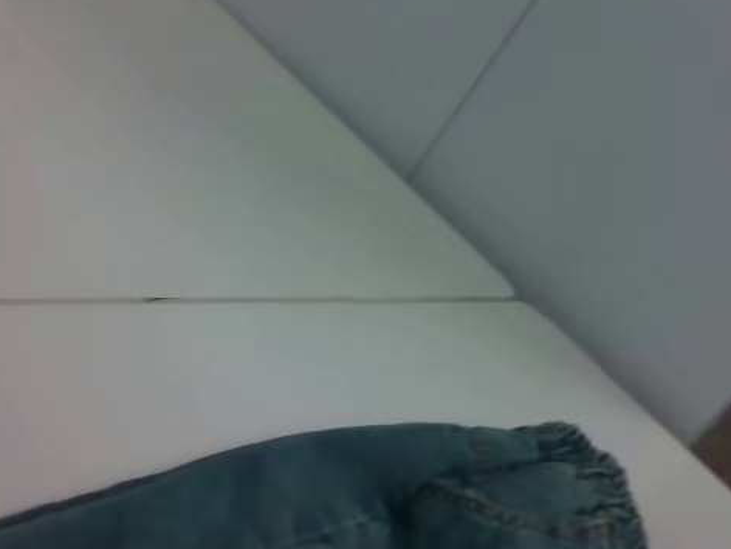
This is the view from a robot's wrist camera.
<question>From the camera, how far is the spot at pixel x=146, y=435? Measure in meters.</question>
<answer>Looks like 0.424 metres.</answer>
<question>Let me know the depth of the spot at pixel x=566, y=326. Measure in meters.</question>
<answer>About 0.919 metres.</answer>
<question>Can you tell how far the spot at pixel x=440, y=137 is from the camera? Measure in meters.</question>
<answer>Somewhere near 0.999 metres.</answer>
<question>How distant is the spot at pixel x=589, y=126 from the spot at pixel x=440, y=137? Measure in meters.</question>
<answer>~0.163 metres</answer>
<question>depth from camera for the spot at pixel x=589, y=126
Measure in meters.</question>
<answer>Estimated at 0.906 metres.</answer>
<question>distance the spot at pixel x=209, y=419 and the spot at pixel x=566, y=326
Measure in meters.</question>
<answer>My estimate is 0.532 metres.</answer>
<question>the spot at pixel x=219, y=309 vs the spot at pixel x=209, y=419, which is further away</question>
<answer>Looks like the spot at pixel x=219, y=309.</answer>
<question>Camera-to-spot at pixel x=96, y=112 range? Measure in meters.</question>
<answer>About 0.681 metres from the camera.</answer>
